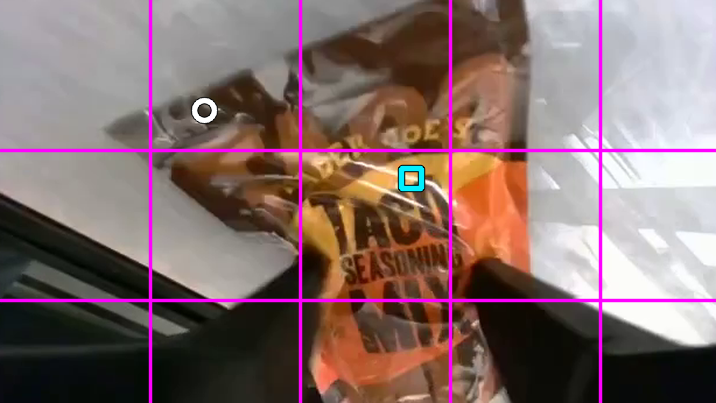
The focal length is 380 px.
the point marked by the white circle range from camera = 0.09 metres
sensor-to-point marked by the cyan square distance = 0.09 metres
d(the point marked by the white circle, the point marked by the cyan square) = 0.05 metres
